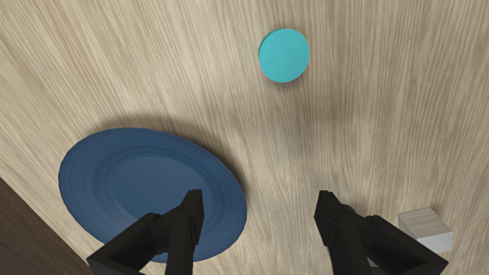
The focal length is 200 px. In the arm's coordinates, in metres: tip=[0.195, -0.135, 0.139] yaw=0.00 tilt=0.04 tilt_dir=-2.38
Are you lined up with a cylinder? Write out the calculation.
Cylinder: at (283, 55)
Going straight down, the gripper lands at: (256, 136)
Gap right in the image ≈ 0.015 m
Gap up in the image ≈ 0.078 m
Image right, in the arm's axes = (cos(yaw), sin(yaw)) = (cos(0.00), sin(0.00)) = (1.000, 0.000)
Image up, in the arm's axes = (-sin(yaw), cos(yaw)) = (0.000, 1.000)
Move = gap right × image right + gap up × image up = 0.015 × (1.000, 0.000) + 0.078 × (0.000, 1.000) = (0.015, 0.078) m
Target = tip + move = (0.195, -0.135) + (0.015, 0.078) = (0.210, -0.057) m
Distance to move = √(0.015² + 0.078²) = 0.079 m
Lined up (within 0.02 m)? 0.079 ≥ 0.02, so no
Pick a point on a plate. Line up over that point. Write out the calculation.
Plate: at (147, 182)
Going straight down, the gripper lands at: (256, 136)
Gap right in the image ≈ -0.121 m
Gap up in the image ≈ -0.061 m
Image right, in the arm's axes = (cos(yaw), sin(yaw)) = (cos(0.00), sin(0.00)) = (1.000, 0.000)
Image up, in the arm's axes = (-sin(yaw), cos(yaw)) = (0.000, 1.000)
Move = gap right × image right + gap up × image up = -0.121 × (1.000, 0.000) + (-0.061) × (0.000, 1.000) = (-0.121, -0.061) m
Target = tip + move = (0.195, -0.135) + (-0.121, -0.061) = (0.074, -0.196) m
Distance to move = √((-0.121)² + (-0.061)²) = 0.136 m
Lined up before the move (within 0.02 m)? 0.136 ≥ 0.02, so no
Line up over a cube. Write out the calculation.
Cube: at (426, 228)
Going straight down, the gripper lands at: (256, 136)
Gap right in the image ≈ 0.187 m
Gap up in the image ≈ -0.093 m
Image right, in the arm's axes = (cos(yaw), sin(yaw)) = (cos(0.00), sin(0.00)) = (1.000, 0.000)
Image up, in the arm's axes = (-sin(yaw), cos(yaw)) = (0.000, 1.000)
Move = gap right × image right + gap up × image up = 0.187 × (1.000, 0.000) + (-0.093) × (0.000, 1.000) = (0.187, -0.093) m
Target = tip + move = (0.195, -0.135) + (0.187, -0.093) = (0.382, -0.228) m
Distance to move = √(0.187² + (-0.093)²) = 0.209 m
Lined up before the move (within 0.02 m)? 0.209 ≥ 0.02, so no
